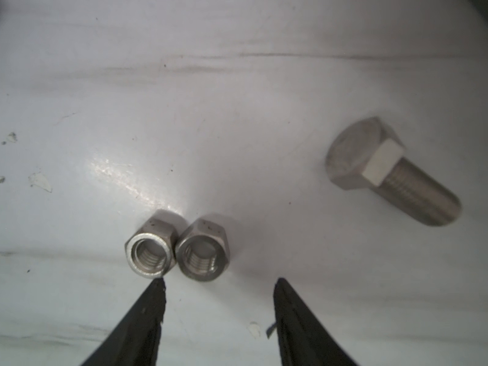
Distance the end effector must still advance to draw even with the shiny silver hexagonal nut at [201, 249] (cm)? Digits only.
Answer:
1.4
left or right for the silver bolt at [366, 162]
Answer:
right
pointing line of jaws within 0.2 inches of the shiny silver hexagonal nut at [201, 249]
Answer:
no
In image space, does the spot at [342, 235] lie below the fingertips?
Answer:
no
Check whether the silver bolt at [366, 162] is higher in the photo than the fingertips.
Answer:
yes
